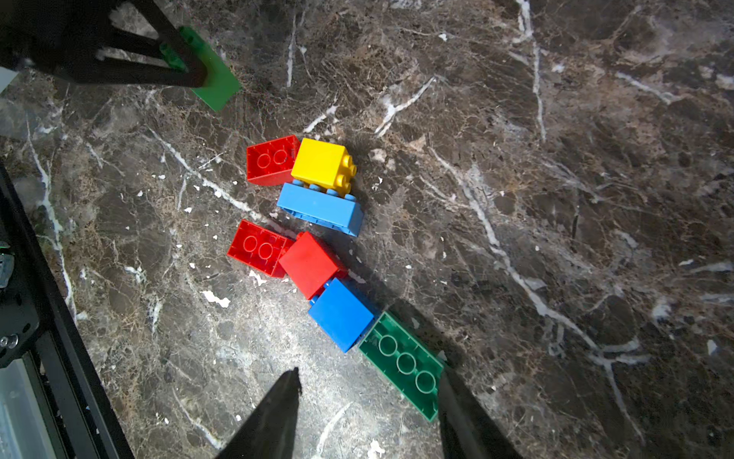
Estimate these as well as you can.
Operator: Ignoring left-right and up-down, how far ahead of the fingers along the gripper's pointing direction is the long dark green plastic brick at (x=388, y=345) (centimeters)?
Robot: 7.0 cm
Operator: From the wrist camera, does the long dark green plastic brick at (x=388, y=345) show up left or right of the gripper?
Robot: Right
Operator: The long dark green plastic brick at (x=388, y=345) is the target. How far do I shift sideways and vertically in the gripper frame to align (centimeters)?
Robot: Right by 1.7 cm / down by 5.9 cm
